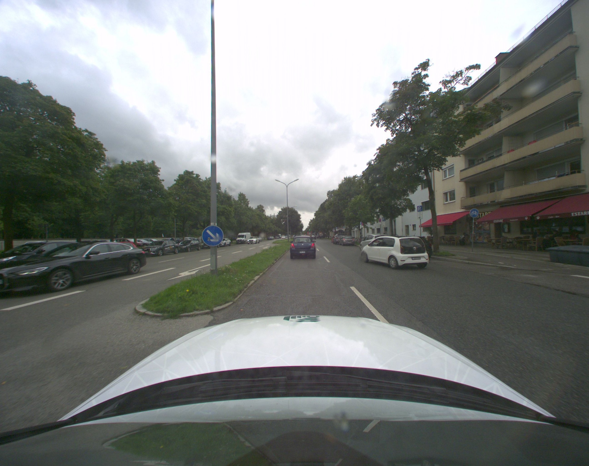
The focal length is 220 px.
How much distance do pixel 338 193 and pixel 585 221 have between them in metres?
28.9

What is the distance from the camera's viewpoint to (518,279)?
732 centimetres

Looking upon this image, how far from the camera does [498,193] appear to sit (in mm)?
17906

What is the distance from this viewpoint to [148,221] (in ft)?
207

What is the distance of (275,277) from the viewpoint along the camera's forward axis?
804 cm

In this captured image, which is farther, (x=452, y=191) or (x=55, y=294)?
(x=452, y=191)

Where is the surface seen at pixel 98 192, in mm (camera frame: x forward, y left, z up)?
(16033, 14567, 2802)

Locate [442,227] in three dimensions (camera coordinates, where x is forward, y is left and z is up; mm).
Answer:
(25793, -16854, 531)

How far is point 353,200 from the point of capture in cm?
3296

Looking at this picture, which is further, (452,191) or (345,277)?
(452,191)

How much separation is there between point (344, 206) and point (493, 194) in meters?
22.8

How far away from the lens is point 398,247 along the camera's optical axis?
372 inches

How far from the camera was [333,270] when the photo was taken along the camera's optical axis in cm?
935

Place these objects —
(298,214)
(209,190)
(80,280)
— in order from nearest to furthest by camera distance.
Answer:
(80,280) < (209,190) < (298,214)

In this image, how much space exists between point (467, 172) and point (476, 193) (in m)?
2.58

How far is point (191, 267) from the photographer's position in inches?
447

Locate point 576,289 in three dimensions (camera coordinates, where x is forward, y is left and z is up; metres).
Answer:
(5.92, -7.45, -1.54)

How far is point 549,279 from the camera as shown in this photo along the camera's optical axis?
7.24 m

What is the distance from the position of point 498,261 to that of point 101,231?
67.8 metres

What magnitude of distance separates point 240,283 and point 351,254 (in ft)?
41.4

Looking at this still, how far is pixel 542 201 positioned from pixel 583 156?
3026mm

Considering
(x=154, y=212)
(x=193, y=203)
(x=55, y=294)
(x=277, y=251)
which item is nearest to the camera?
(x=55, y=294)

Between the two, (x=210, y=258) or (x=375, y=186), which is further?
(x=375, y=186)
